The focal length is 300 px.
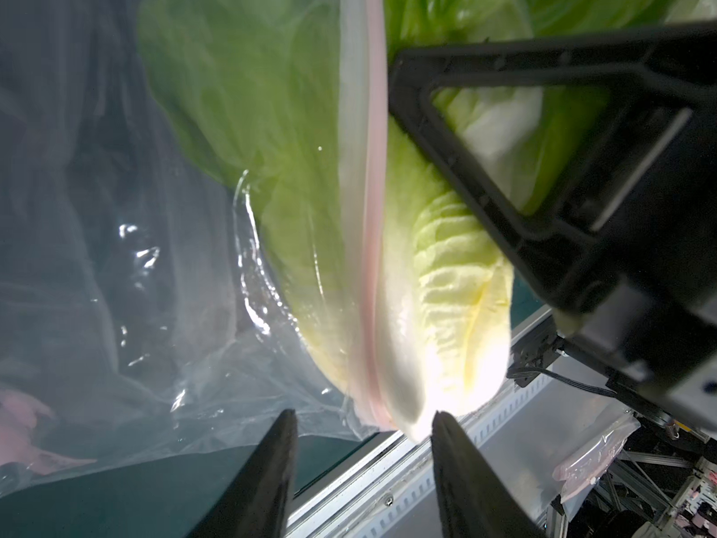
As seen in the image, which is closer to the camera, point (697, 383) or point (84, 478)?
point (697, 383)

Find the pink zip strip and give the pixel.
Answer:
(372, 233)

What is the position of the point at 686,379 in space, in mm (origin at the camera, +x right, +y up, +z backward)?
(77, -24, -69)

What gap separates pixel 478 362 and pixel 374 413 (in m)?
0.04

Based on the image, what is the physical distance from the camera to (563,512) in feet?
2.02

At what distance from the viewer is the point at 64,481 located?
17.4 centimetres

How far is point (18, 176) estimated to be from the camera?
4.94 inches

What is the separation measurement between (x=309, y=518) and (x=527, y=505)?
49.7 centimetres

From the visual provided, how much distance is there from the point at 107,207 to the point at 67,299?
0.05 meters

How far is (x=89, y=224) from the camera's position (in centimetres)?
14.1

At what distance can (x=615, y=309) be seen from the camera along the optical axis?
0.07 metres

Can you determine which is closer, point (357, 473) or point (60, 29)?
point (60, 29)

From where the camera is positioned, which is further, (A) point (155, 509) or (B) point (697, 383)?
(A) point (155, 509)

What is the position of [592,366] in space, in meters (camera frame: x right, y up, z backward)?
(0.068, -0.026, -0.086)

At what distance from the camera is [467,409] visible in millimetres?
115

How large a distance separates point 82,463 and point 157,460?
37 mm

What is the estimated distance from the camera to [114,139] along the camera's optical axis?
13.4 cm

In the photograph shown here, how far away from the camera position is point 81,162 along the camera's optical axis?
13.2cm
